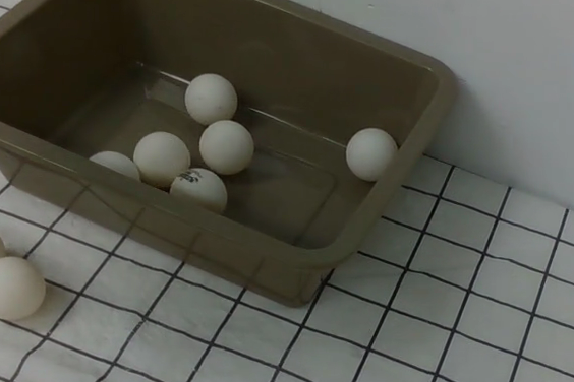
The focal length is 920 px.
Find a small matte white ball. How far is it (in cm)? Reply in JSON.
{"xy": [227, 146], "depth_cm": 67.2}
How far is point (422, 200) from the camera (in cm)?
70.7
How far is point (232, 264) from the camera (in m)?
0.613
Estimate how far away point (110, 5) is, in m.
0.722
